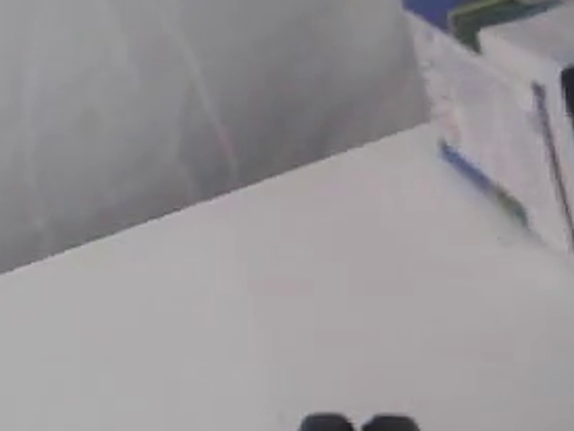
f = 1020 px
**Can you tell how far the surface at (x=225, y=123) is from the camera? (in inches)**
Depth: 31.1in.

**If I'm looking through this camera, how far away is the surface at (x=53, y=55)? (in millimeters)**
Roughly 730mm from the viewpoint.

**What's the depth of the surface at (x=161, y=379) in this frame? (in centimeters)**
Close to 57.3cm.

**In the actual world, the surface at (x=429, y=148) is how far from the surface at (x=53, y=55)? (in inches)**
Looks like 10.9in.

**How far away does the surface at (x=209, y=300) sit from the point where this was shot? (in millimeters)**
About 635mm.

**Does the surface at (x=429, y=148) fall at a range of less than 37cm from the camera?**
nope

